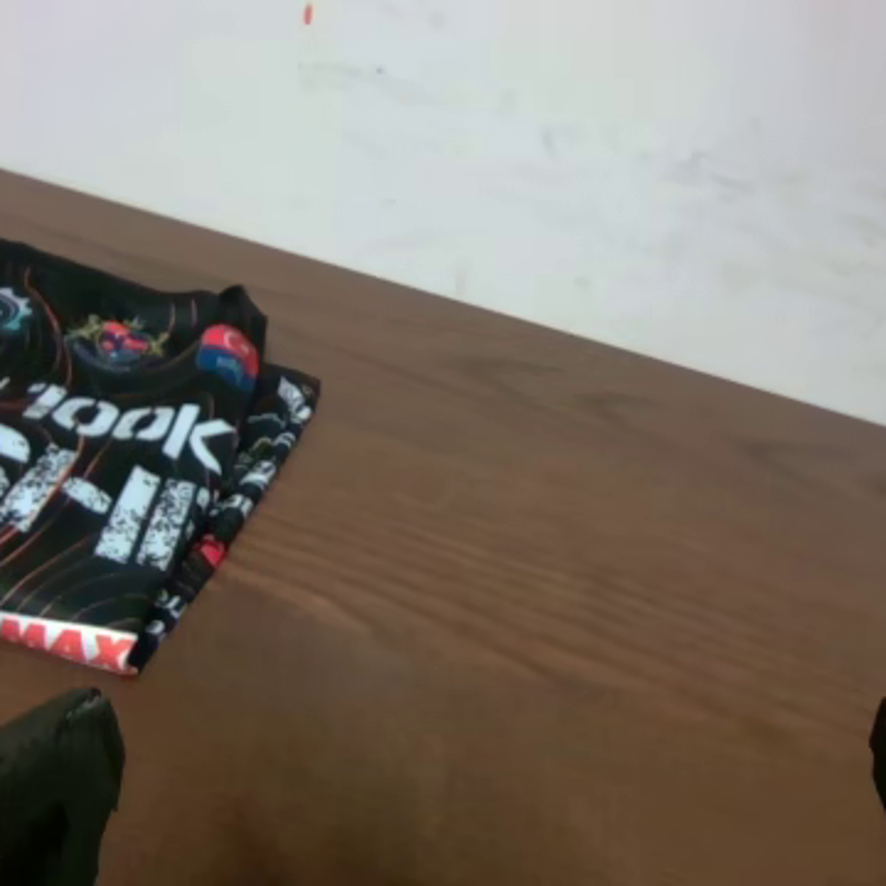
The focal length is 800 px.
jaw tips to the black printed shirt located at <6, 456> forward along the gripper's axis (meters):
0.196
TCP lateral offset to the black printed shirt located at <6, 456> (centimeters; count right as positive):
-18.7
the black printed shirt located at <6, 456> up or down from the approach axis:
down
